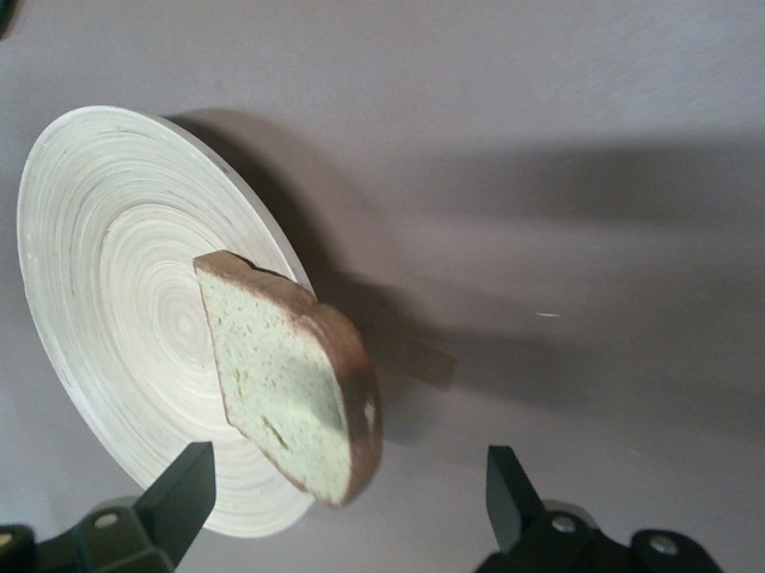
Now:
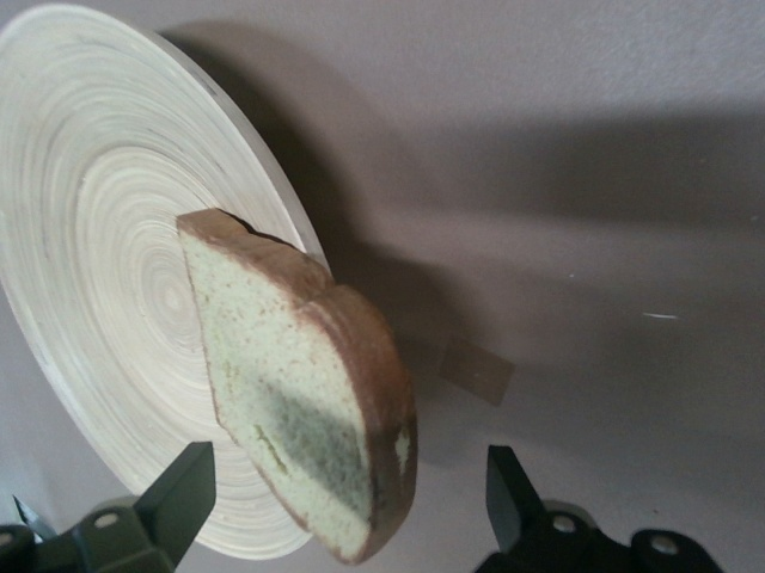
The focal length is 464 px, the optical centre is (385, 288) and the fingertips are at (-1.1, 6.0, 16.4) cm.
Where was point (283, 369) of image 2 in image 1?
[284, 366]
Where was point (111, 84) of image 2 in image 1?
[139, 158]
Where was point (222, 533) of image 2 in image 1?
[232, 519]
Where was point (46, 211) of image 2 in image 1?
[74, 256]
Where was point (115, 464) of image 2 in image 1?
[135, 472]
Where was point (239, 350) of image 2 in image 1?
[248, 357]
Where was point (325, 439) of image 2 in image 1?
[316, 414]
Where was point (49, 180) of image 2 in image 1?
[79, 231]
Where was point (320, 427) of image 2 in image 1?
[312, 406]
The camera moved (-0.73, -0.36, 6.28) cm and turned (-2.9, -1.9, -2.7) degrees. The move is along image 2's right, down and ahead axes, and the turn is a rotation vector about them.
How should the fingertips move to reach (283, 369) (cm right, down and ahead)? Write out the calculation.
Same point in image 1: (284, 366)
Lens distortion: small
Without the rotation = (284, 366) rotated by (2.9, 1.9, 2.7) degrees = (298, 337)
Shift in y = 337 − 369 = -32 px
Pixels from centre = 337 − 288 = 49 px
Depth = (focal length × move down − pixels from centre × move ahead) ÷ shift = (464 × (-0.36) − 49 × 6.28) ÷ (-32) = (-167.04 − 307.72) ÷ (-32) = -474.76 ÷ (-32) = 14.8 cm
Right of the camera = (x − centre x) × depth ÷ focal length = (283 − 385) × 14.8 ÷ 464 = -3.3 cm
Down from the camera = (y − centre y) × depth ÷ focal length = (369 − 288) × 14.8 ÷ 464 = 2.6 cm
Offset = (right, down, depth) − fingertips = (-3.3, 2.6, 14.8) − (-1.1, 6.0, 16.4) = (-2.2, -3.4, -1.6) cm
Between the fingers? no
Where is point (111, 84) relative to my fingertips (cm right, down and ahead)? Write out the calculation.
Same point in image 1: (139, 158)
Lens distortion: small
Without the rotation = (139, 158) rotated by (2.9, 1.9, 2.7) degrees = (162, 124)
Shift in x = 162 − 111 = 51 px
Pixels from centre = 162 − 385 = -223 px
Depth = (focal length × move right − pixels from centre × move ahead) ÷ shift = (464 × (-0.73) − (-223) × 6.28) ÷ 51 = (-338.72 − (-1400.44)) ÷ 51 = 1061.72 ÷ 51 = 20.8 cm
Right of the camera ≈ -12.4 cm
Down from the camera ≈ -9.3 cm
Offset = (right, down, depth) − fingertips = (-12.4, -9.3, 20.8) − (-1.1, 6.0, 16.4) = (-11.3, -15.3, 4.4) cm
Between the fingers? no
